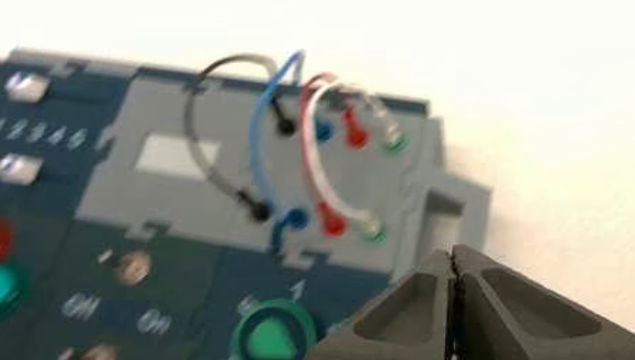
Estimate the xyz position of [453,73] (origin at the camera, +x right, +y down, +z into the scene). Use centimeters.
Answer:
(10.8, -8.5, 47.0)

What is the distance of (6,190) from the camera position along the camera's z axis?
0.415 meters

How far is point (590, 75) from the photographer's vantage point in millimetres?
443

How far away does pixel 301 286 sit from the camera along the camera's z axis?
13.59 inches

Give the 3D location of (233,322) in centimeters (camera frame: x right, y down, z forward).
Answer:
(-4.4, 7.8, 34.7)

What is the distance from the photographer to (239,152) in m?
0.387

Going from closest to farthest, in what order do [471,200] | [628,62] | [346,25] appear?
[471,200] < [628,62] < [346,25]

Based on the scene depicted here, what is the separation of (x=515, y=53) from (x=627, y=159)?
0.121 m

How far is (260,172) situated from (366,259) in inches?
3.24

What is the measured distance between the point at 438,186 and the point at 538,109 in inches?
5.82

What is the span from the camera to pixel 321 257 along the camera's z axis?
34.8 cm

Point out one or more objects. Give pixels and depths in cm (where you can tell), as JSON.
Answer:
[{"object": "blue wire", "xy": [256, 139]}, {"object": "green knob", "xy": [270, 337], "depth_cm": 31.8}, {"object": "red wire", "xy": [307, 143]}, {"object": "black wire", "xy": [190, 123]}]

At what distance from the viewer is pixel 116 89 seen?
0.427 metres

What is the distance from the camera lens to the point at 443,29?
48.7 cm

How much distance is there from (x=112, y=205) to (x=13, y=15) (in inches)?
11.83

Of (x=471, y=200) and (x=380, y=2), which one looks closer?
(x=471, y=200)

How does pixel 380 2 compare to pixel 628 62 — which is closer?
pixel 628 62

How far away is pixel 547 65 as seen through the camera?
1.490ft
